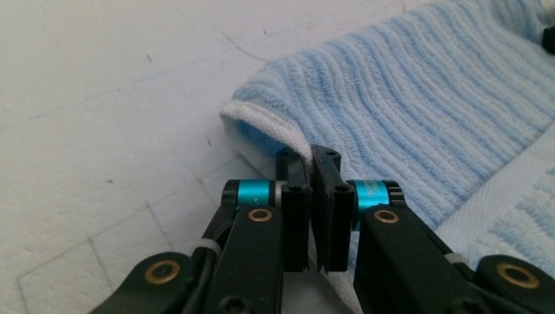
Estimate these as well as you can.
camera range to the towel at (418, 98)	15 centimetres
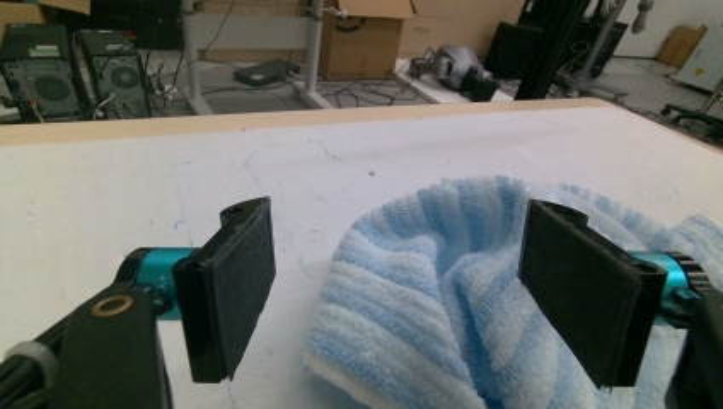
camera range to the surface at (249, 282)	8 centimetres
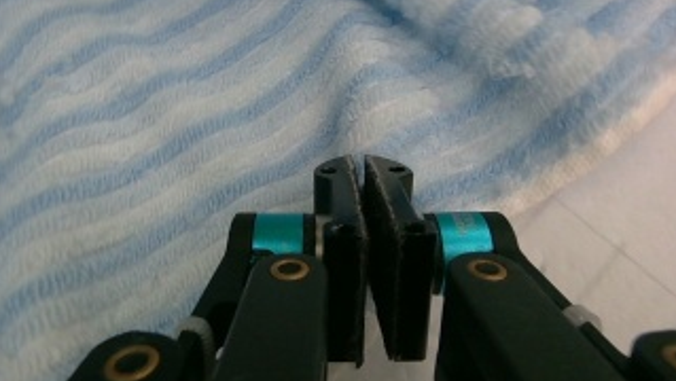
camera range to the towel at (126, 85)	13 centimetres
